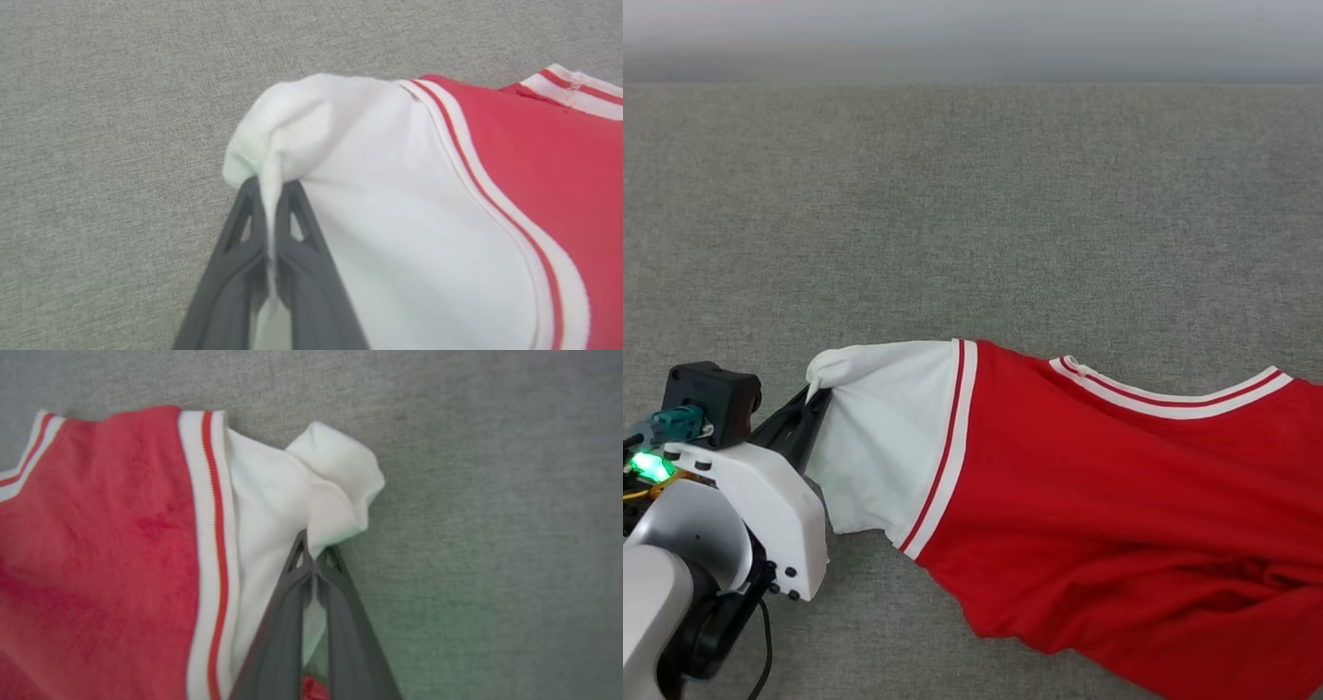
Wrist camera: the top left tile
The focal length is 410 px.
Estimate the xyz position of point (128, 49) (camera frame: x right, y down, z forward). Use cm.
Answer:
(-9.7, -6.7, 20.8)

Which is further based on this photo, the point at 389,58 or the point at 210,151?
the point at 389,58

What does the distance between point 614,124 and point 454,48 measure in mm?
88

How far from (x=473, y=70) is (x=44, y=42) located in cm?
23.3

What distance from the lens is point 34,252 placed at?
0.156m

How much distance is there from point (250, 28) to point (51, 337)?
0.172 metres

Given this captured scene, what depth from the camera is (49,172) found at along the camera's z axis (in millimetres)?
171

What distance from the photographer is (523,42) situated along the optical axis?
0.780ft

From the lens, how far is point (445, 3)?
0.247 metres

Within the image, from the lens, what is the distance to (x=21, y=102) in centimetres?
18.7

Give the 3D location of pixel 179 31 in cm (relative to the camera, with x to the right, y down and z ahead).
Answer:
(-7.3, -7.9, 21.7)

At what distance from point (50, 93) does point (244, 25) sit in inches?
4.16

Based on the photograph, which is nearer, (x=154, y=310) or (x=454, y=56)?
(x=154, y=310)

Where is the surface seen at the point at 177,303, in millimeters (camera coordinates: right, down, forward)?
(-51, 48, 153)

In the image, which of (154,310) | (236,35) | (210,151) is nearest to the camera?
(154,310)

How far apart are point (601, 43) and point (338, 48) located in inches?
6.36

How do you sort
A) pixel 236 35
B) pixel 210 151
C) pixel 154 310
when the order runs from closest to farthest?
pixel 154 310 < pixel 210 151 < pixel 236 35

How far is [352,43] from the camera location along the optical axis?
222 mm

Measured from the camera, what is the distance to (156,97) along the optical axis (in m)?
0.194

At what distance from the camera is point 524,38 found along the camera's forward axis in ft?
0.785

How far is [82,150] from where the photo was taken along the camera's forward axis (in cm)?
17.8

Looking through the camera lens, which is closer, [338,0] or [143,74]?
[143,74]

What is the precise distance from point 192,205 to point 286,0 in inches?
5.47
